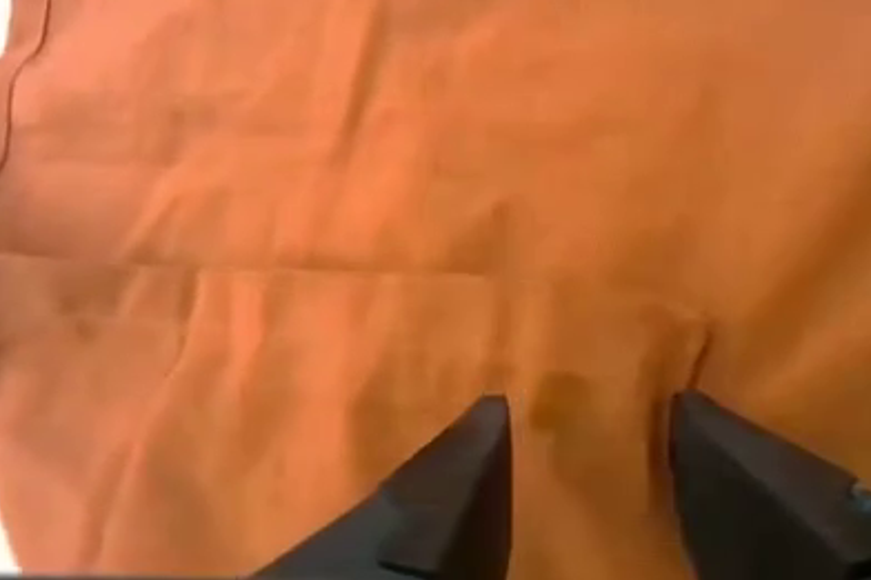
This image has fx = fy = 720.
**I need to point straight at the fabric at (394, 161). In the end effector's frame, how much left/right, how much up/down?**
Left: 3.7 centimeters, up: 3.5 centimeters

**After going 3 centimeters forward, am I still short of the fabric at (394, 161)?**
Yes

